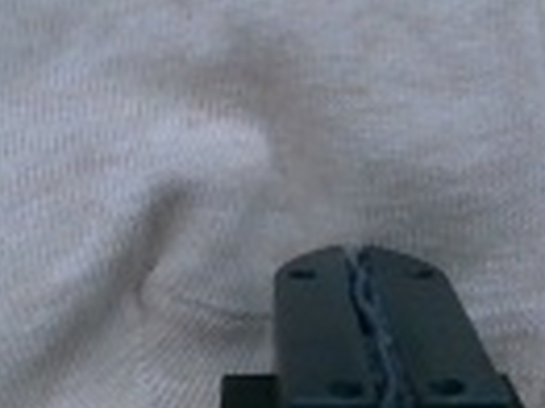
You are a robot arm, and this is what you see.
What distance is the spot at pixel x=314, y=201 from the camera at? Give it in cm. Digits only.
9.6
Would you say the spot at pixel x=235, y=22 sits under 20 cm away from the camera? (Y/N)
Y
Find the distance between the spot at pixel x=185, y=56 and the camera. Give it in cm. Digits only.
9.3
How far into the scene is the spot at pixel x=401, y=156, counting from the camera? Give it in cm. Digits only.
9.3
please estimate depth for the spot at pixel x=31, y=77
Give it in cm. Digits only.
9.2
